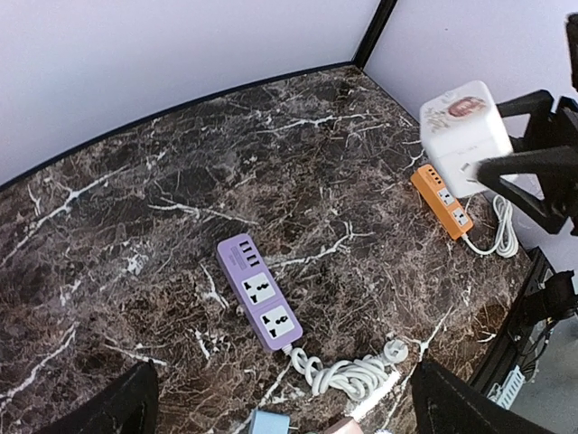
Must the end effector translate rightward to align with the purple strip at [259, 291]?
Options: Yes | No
No
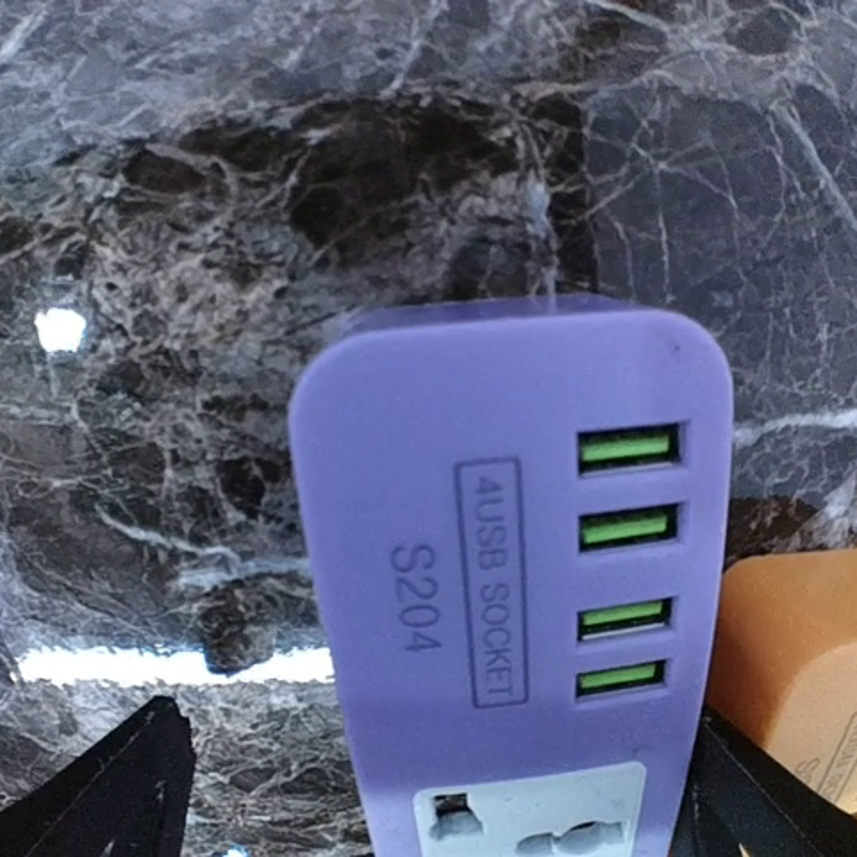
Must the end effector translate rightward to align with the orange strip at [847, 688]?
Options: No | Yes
Yes
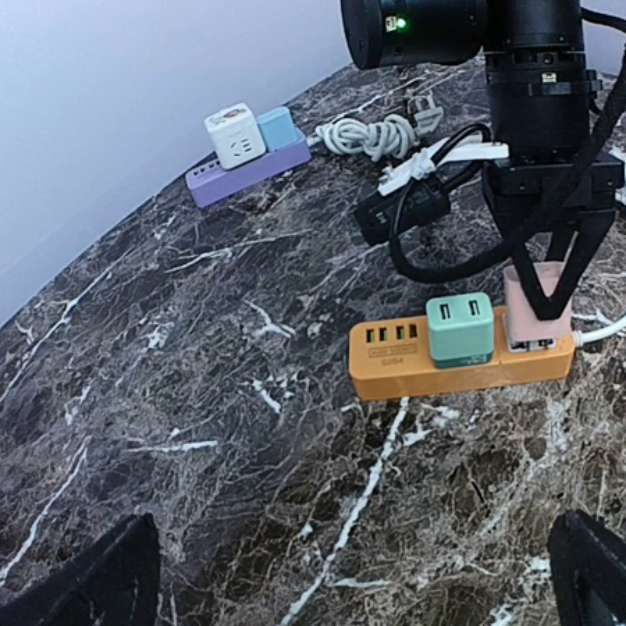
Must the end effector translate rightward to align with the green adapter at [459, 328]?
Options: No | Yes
Yes
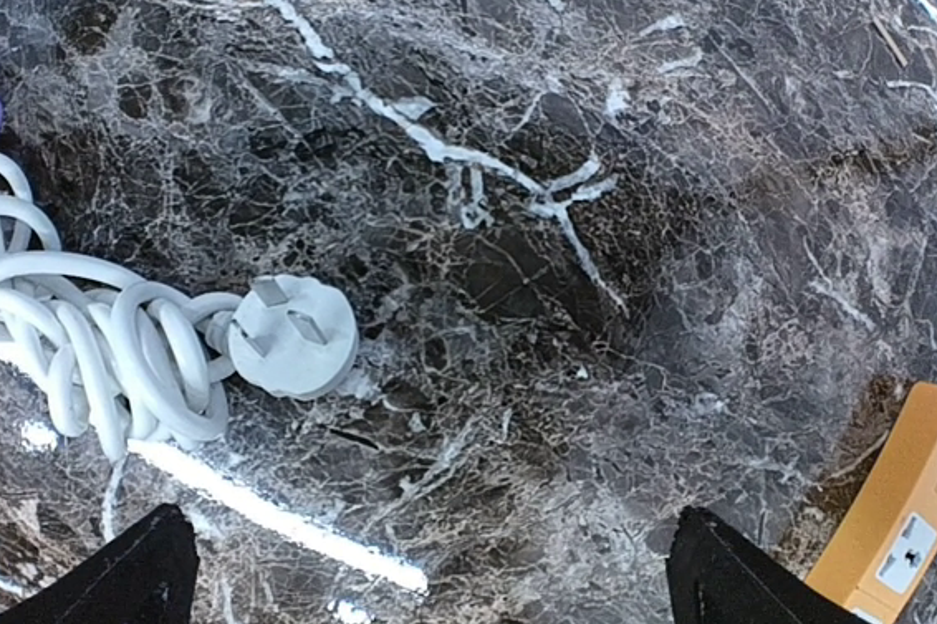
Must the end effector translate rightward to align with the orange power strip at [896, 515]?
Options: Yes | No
Yes
